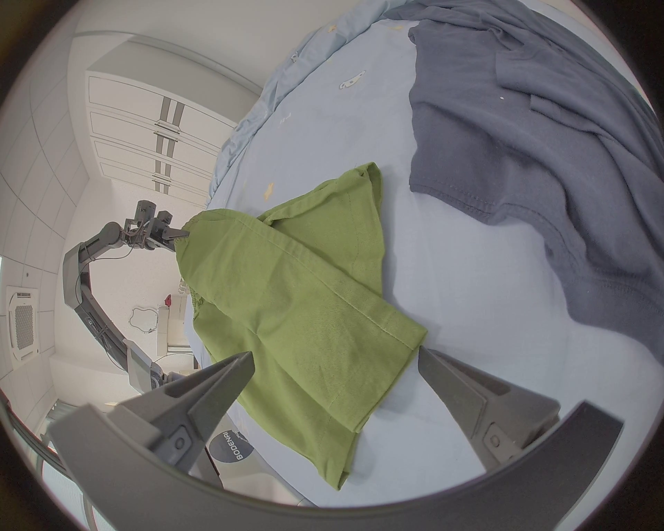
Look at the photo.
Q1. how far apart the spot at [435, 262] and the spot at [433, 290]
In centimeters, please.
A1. 1.6

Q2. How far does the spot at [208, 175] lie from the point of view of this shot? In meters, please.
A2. 1.504

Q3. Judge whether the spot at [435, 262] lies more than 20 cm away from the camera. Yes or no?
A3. no

